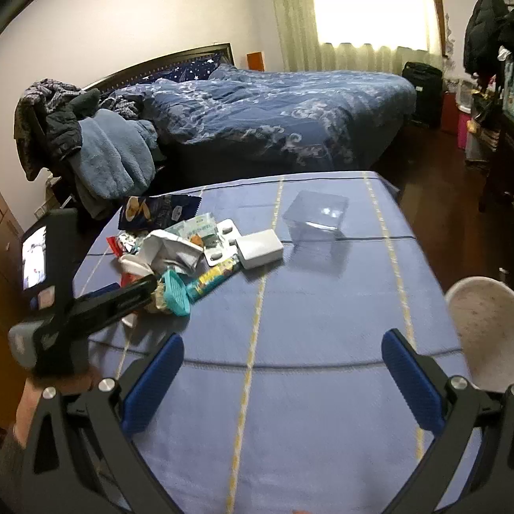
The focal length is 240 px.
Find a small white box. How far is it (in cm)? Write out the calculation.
Location: (258, 248)
Opposite edges: (238, 254), (280, 242)
Apparent size = sqrt((280 - 238)**2 + (254 - 242)**2) = 44 px
Real size ~ 5.3 cm
Distance = focal length * real size / apparent size = 240 * 5.3 / 44 = 28.9 cm
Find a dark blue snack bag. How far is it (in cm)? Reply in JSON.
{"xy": [141, 213], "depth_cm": 32.2}
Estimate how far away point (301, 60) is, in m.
2.429
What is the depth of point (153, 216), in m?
0.337
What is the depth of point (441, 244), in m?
0.950
